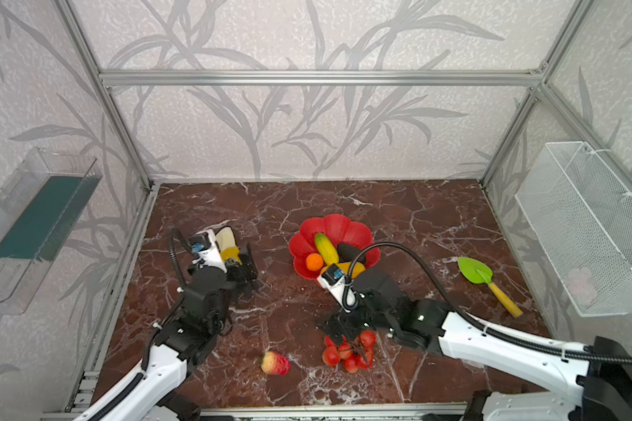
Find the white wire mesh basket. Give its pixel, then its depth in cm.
(623, 265), 61.4 cm
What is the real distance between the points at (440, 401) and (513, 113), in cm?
84.1
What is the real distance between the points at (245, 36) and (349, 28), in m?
0.263
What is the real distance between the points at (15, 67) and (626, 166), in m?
1.271
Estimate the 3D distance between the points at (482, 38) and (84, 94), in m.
1.040
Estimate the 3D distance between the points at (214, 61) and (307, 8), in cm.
27.6
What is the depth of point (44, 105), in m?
0.794
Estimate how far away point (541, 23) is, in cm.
88.1
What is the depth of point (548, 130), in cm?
98.4
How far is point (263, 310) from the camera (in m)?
0.944
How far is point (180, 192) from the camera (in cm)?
121.3
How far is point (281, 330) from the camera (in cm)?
90.9
